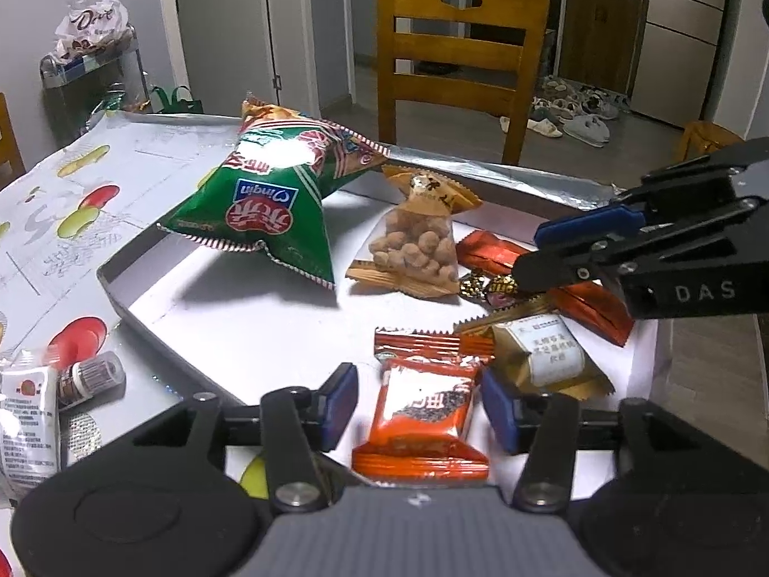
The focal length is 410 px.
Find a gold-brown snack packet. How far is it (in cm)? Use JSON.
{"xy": [408, 255], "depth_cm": 23.1}
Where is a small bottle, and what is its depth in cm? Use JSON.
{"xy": [102, 373], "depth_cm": 17.5}
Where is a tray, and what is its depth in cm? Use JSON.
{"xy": [244, 328], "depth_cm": 22.1}
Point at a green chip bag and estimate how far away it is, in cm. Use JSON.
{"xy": [259, 202], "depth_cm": 21.7}
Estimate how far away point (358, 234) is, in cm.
28.4
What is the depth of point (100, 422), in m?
0.169
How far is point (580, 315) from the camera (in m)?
0.219
